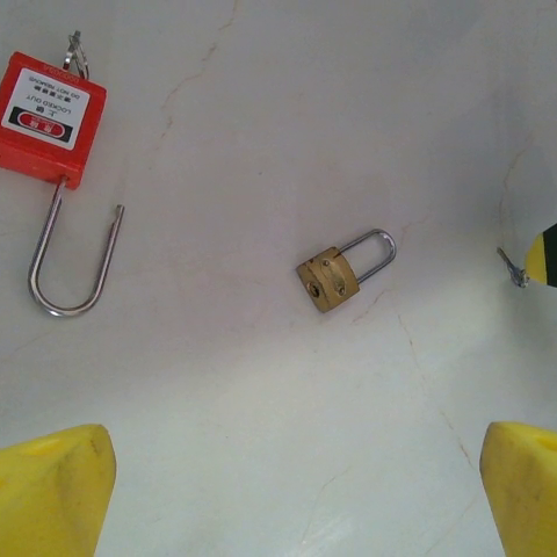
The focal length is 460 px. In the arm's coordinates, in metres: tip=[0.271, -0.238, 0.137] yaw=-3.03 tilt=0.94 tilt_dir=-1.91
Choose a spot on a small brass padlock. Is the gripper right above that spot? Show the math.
Small brass padlock: at (331, 283)
Going straight down, the gripper lands at: (150, 451)
Error right in the image ~ 0.085 m
Error up in the image ~ 0.085 m
Image right, in the arm's axes = (cos(yaw), sin(yaw)) = (cos(-3.03), sin(-3.03)) = (-0.994, -0.111)
Image up, in the arm's axes = (-sin(yaw), cos(yaw)) = (0.111, -0.994)
Move = error right * image right + error up * image up = 0.085 * (-0.994, -0.111) + 0.085 * (0.111, -0.994) = (-0.075, -0.094) m
Goal = tip + move = (0.271, -0.238) + (-0.075, -0.094) = (0.196, -0.332) m
Distance to move = sqrt((-0.075)**2 + (-0.094)**2) = 0.120 m
Lined up (within 0.02 m)? 0.120 >= 0.02, so no
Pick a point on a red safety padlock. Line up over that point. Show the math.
Red safety padlock: at (37, 132)
Going straight down, the gripper lands at: (150, 451)
Error right in the image ~ -0.064 m
Error up in the image ~ 0.122 m
Image right, in the arm's axes = (cos(yaw), sin(yaw)) = (cos(-3.03), sin(-3.03)) = (-0.994, -0.111)
Image up, in the arm's axes = (-sin(yaw), cos(yaw)) = (0.111, -0.994)
Move = error right * image right + error up * image up = -0.064 * (-0.994, -0.111) + 0.122 * (0.111, -0.994) = (0.077, -0.114) m
Goal = tip + move = (0.271, -0.238) + (0.077, -0.114) = (0.348, -0.352) m
Distance to move = sqrt(0.077**2 + (-0.114)**2) = 0.138 m
Lined up already (within 0.02 m)? 0.138 >= 0.02, so no
